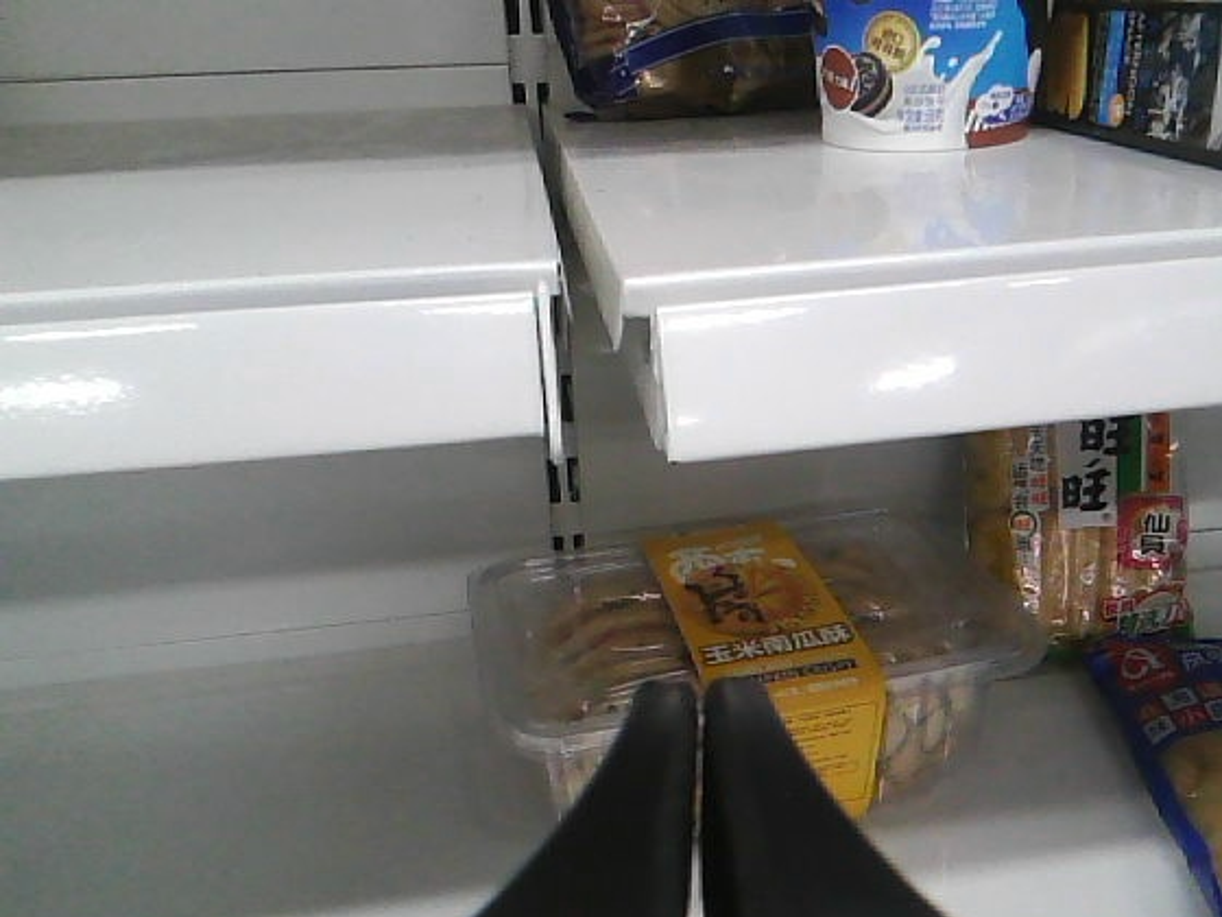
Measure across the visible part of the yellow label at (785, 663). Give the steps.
Real size ≈ 15.1 cm
Opposite edges: (692, 533), (874, 787)
Size in the image = √((874 − 692)² + (787 − 533)²) = 312 px
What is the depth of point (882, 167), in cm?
30.7
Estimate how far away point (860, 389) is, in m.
0.201
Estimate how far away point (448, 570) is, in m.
0.622
